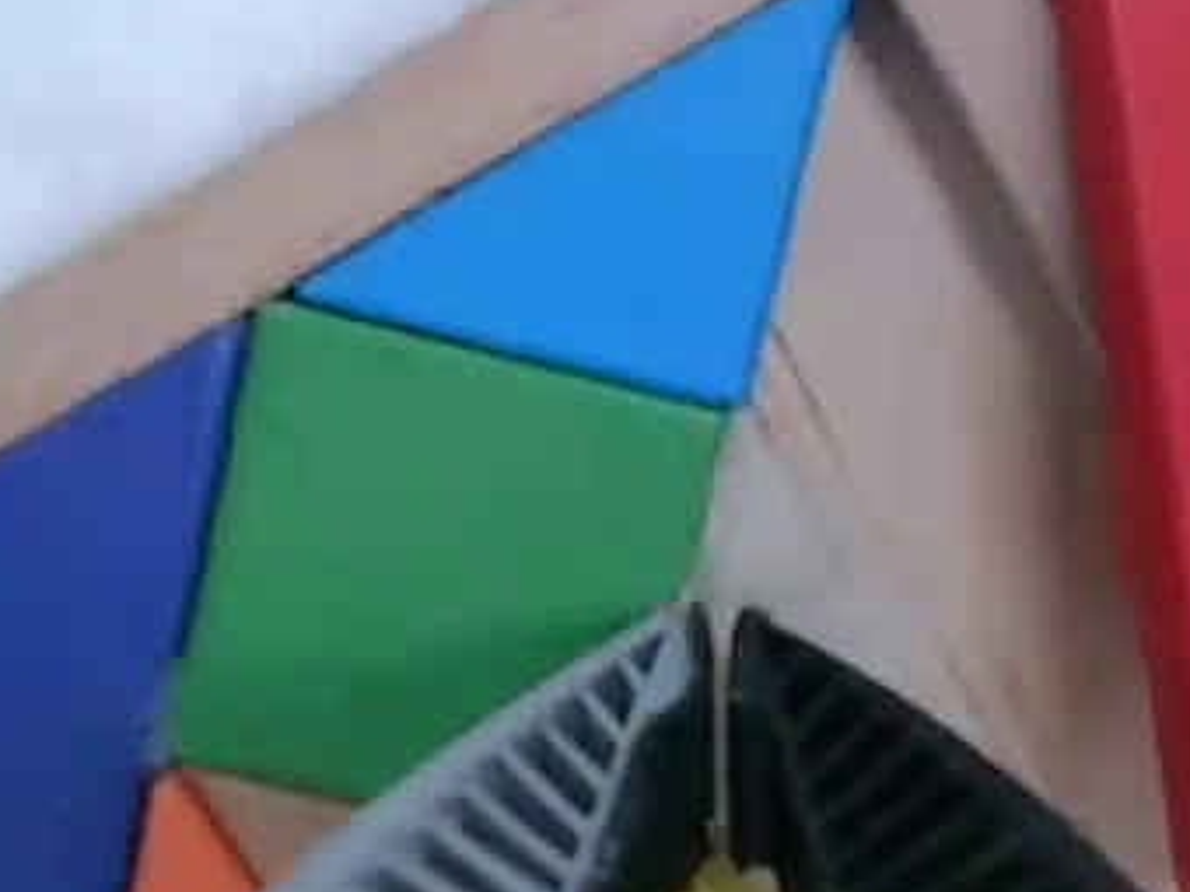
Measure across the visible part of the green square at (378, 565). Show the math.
Physical span ~ 3.1 cm
Edge pixels: (214, 528), (623, 622)
Apparent span = sqrt((623 - 214)**2 + (622 - 528)**2) = 420 px
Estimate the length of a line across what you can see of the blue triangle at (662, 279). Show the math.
Physical span ~ 2.4 cm
Edge pixels: (570, 123), (736, 403)
Apparent span = sqrt((736 - 570)**2 + (403 - 123)**2) = 326 px
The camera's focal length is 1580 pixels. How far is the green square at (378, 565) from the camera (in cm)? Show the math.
Depth = focal length * physical span / apparent span = 1580 * 3.1 / 420 = 11.7 cm
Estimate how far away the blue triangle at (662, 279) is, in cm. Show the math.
Depth = focal length * physical span / apparent span = 1580 * 2.4 / 326 = 11.6 cm
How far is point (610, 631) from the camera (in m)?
0.119
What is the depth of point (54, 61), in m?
0.122
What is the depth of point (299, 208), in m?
0.117
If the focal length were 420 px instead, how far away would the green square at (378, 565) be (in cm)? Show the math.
Depth = focal length * physical span / apparent span = 420 * 3.1 / 420 = 3.1 cm
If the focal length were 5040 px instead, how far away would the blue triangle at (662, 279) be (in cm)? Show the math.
Depth = focal length * physical span / apparent span = 5040 * 2.4 / 326 = 37.1 cm
